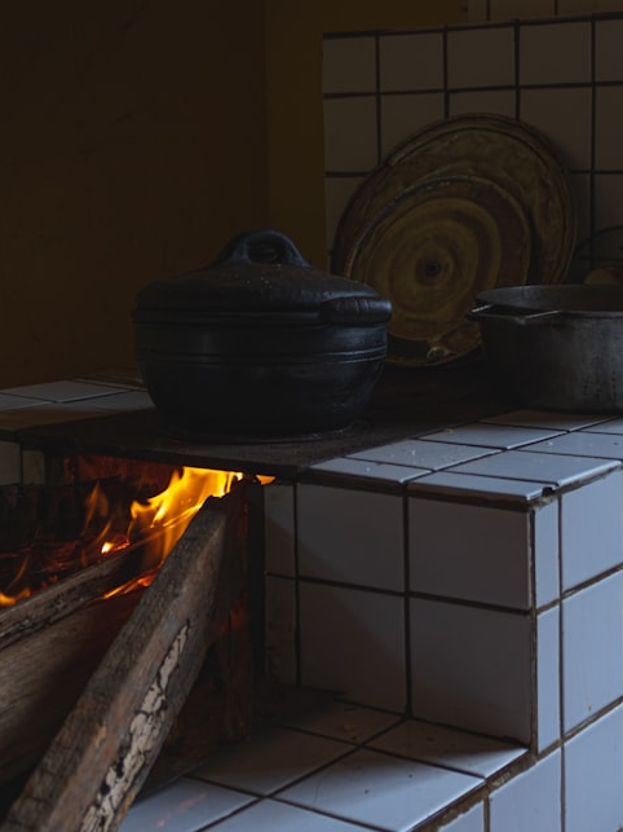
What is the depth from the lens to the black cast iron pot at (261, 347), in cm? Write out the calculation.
Edges: (134, 334), (387, 334)
Real span across the line of sight ≈ 29.7 cm
Span in the image = 387 - 134 = 253 px
Focal length ≈ 1470 px
Depth = focal length * real span / span in the image = 1470 * 29.7 / 253 = 172.6 cm
